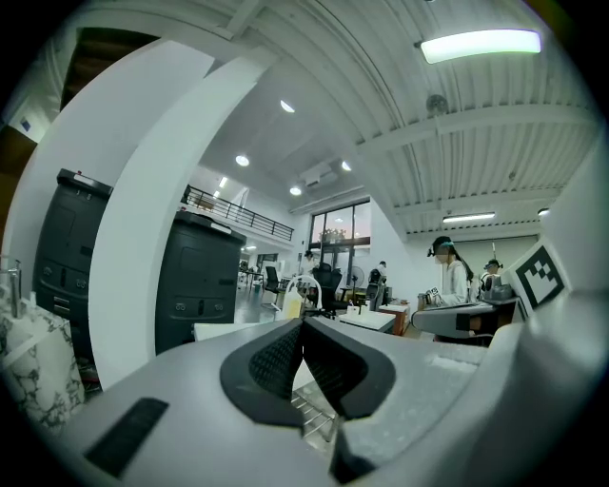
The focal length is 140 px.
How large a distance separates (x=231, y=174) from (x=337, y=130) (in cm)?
531.2

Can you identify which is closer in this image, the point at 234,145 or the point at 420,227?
the point at 420,227

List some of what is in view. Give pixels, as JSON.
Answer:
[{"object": "bag", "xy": [32, 372]}]

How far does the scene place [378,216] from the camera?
16.115 ft

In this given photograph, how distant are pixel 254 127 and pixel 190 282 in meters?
4.921

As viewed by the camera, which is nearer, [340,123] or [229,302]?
[229,302]

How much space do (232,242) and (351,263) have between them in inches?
195.30

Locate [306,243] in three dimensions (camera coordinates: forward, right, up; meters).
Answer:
(7.010, 0.195, 0.145)

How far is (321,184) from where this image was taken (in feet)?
18.487

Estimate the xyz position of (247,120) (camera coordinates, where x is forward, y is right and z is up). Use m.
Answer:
(3.361, -1.652, 3.791)

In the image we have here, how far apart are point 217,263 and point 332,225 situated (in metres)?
6.040

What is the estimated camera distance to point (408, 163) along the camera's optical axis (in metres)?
1.723

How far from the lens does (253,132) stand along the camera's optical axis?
3.750 metres

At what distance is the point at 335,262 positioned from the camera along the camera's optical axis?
5732 millimetres

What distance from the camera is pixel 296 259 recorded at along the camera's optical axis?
276.28 inches

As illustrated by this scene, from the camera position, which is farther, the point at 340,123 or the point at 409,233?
the point at 409,233

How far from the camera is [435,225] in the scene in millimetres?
3243

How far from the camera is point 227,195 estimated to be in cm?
558.6
